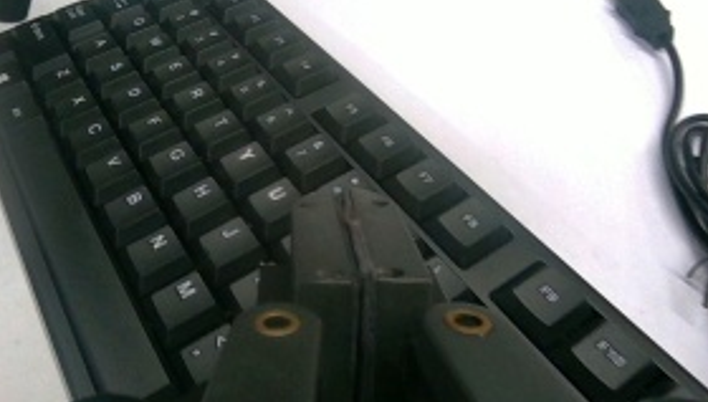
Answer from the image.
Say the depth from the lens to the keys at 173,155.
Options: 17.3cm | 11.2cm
17.3cm
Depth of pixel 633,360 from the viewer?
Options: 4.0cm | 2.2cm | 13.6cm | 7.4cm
13.6cm
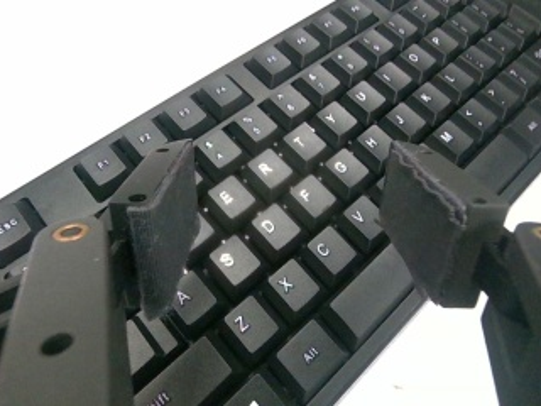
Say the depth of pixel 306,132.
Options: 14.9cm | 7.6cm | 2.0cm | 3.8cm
14.9cm
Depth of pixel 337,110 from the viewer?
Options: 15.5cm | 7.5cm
15.5cm
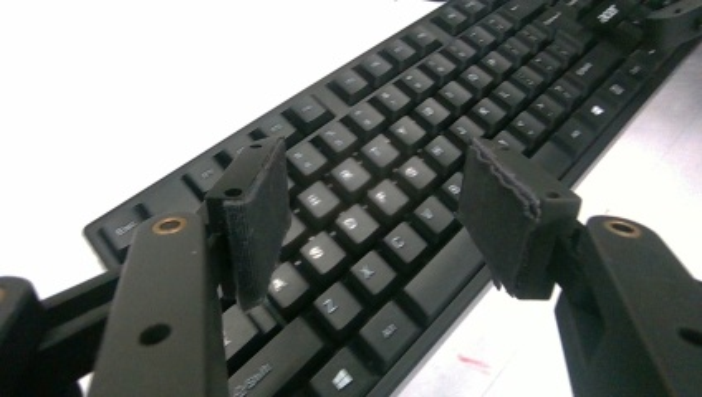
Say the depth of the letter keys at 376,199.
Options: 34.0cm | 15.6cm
15.6cm
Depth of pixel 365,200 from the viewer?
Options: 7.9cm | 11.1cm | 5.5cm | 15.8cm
15.8cm
